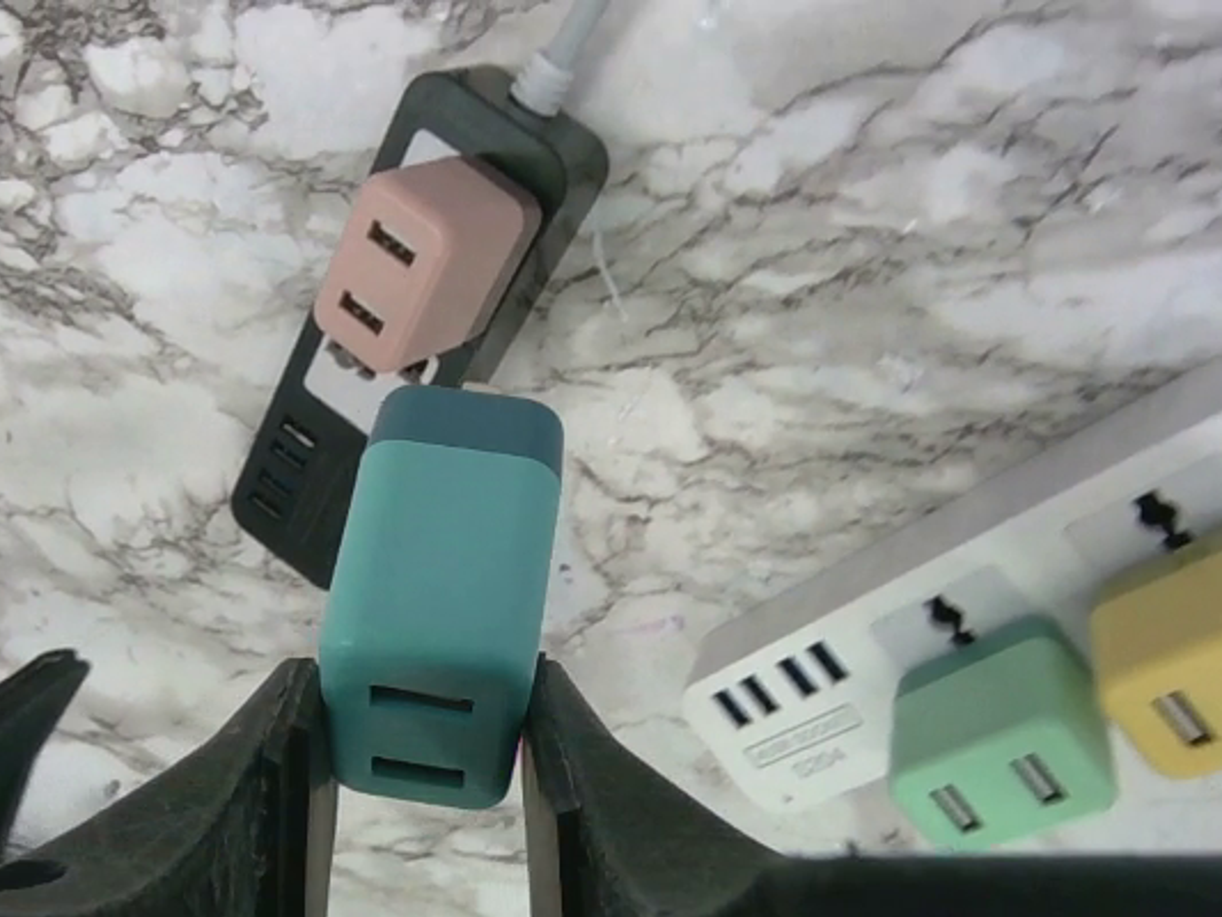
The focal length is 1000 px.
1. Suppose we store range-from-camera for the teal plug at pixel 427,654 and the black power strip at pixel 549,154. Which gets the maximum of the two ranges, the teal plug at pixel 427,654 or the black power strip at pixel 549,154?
The black power strip.
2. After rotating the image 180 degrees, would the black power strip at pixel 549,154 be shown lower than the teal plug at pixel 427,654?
Yes.
